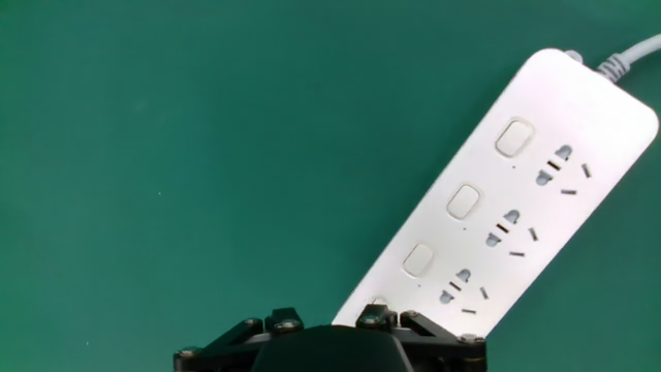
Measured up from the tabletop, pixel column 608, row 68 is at 1.5 cm.
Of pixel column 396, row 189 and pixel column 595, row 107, pixel column 595, row 107 is higher.
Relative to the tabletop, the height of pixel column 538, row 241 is 2.7 cm.
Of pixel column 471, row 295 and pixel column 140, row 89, pixel column 471, row 295 is higher.
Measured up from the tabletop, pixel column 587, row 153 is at 2.8 cm.
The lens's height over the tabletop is 29.5 cm.
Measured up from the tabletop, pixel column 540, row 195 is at 2.7 cm.
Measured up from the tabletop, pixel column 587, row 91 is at 2.8 cm.
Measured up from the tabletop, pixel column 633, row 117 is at 2.8 cm.
